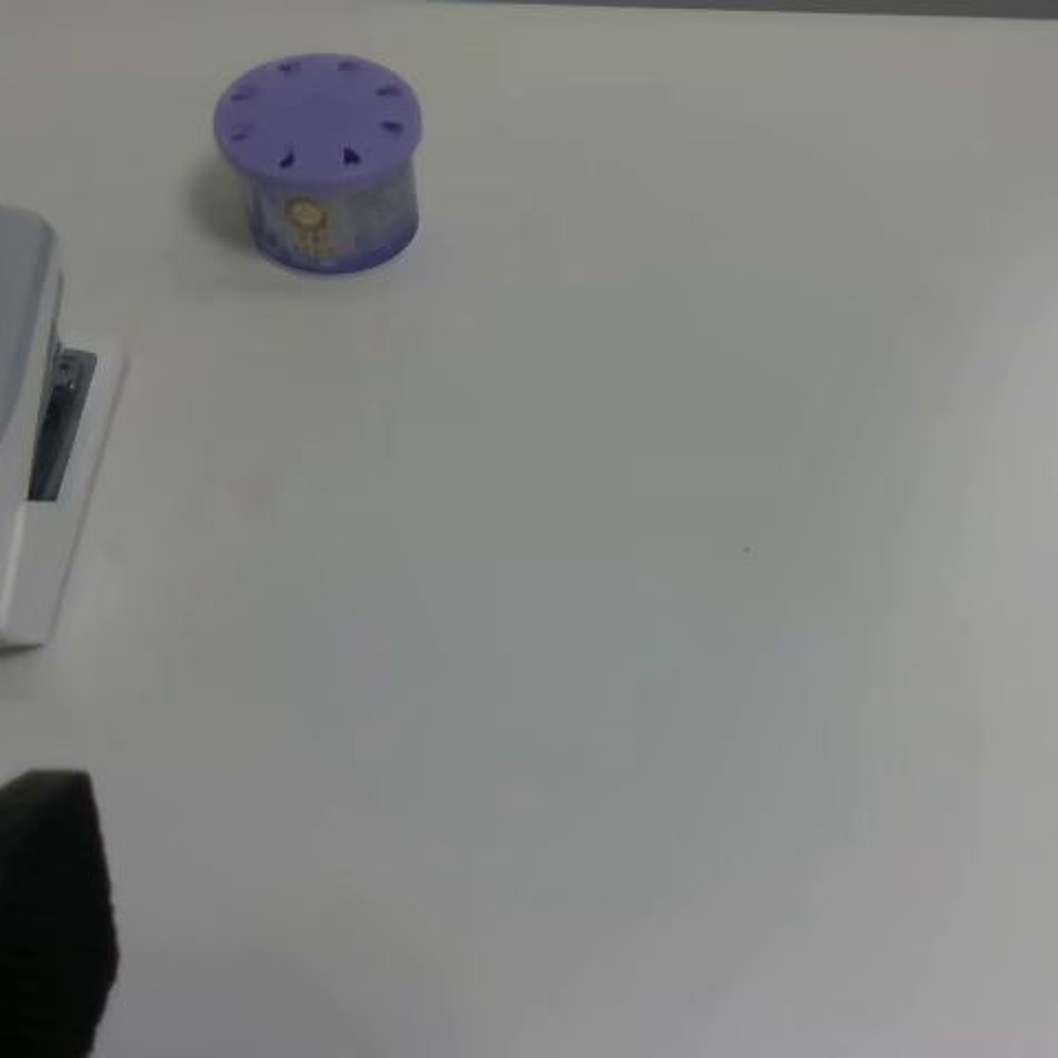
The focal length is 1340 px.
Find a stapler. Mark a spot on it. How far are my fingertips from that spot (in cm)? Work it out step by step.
Where the fingertips would meet: at (669, 864), depth ≈ 12.0 cm
Stapler: at (23, 397), depth ≈ 39.4 cm
Ahead = object depth - fingertip depth = 39.4 - 12.0 = 27.4 cm
Right of the fingertips ≈ -18.2 cm
Down from the fingertips ≈ -6.8 cm
Distance = sqrt(ahead^2 + right^2 + down^2) = sqrt(27.4^2 + (-18.2)^2 + (-6.8)^2) = 33.6 cm
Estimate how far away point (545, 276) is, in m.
0.540
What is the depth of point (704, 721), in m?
0.418
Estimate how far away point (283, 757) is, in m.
0.400
